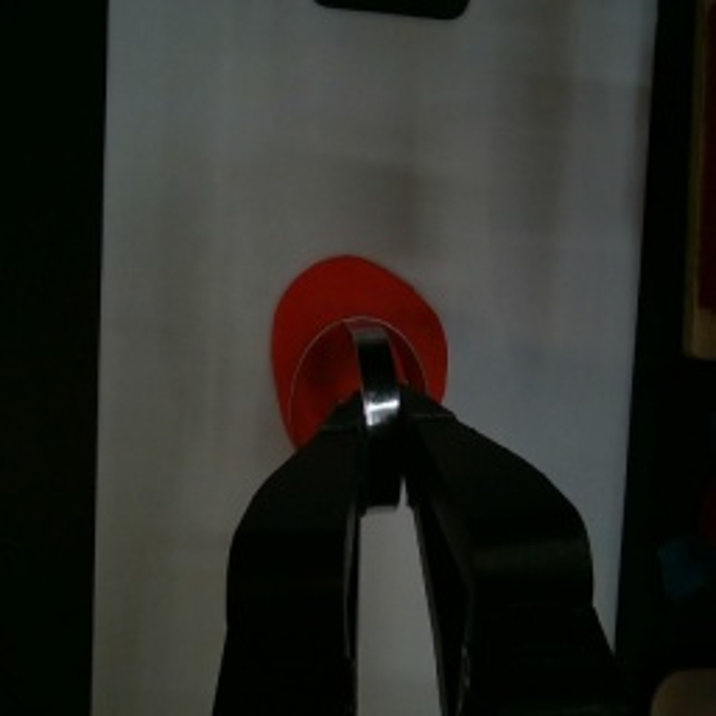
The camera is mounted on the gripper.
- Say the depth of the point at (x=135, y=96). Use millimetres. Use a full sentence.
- The depth of the point at (x=135, y=96) is 220 millimetres.
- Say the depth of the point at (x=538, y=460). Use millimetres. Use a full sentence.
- Relative to the camera, the point at (x=538, y=460) sits at a depth of 234 millimetres.
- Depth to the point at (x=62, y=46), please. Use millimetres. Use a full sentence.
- The range from the camera to the point at (x=62, y=46) is 216 millimetres.
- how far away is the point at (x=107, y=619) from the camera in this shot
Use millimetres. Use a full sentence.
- Relative to the camera, the point at (x=107, y=619) sits at a depth of 229 millimetres.
